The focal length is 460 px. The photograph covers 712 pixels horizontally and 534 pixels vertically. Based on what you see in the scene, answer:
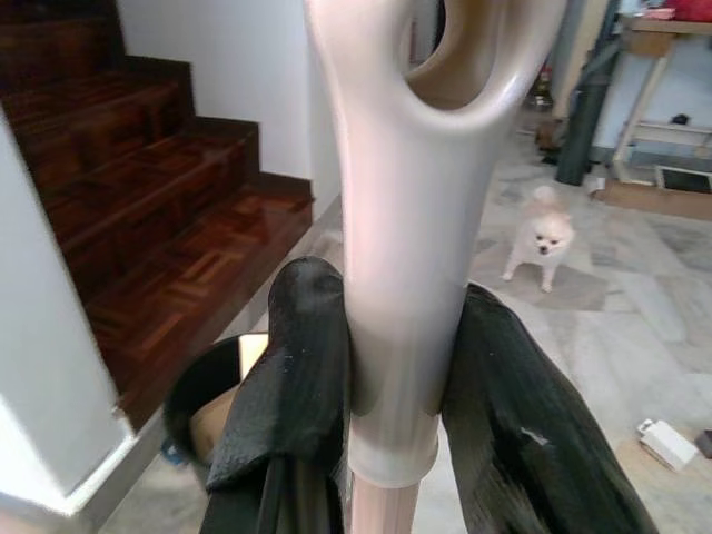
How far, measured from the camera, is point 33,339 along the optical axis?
2.091ft

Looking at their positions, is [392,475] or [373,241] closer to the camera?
[373,241]

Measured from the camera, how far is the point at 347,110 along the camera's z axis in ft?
0.192

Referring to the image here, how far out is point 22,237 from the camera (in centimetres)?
58.5

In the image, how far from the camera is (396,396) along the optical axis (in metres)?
0.082

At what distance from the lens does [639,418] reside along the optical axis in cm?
103.6

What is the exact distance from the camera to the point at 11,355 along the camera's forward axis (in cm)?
61.1

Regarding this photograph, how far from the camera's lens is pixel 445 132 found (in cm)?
5.8

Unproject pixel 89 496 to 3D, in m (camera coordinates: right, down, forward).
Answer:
(-0.473, 0.404, 0.776)

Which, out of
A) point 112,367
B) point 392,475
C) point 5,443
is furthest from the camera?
point 112,367

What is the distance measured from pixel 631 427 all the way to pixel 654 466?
0.093m

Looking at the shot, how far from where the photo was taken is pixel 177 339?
3.061ft

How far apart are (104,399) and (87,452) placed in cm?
9.2

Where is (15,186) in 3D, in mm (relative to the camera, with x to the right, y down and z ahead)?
(-434, -96, 561)

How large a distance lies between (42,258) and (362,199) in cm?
71.2

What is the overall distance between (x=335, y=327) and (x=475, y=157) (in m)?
0.035

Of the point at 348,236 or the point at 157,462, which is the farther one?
the point at 157,462

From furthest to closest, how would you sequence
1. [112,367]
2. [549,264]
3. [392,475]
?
1. [549,264]
2. [112,367]
3. [392,475]

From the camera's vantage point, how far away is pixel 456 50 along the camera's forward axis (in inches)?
2.62

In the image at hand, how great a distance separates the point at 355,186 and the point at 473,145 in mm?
17

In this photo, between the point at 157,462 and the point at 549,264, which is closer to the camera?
the point at 157,462

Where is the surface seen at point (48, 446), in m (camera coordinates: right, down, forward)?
(-0.491, 0.287, 0.701)
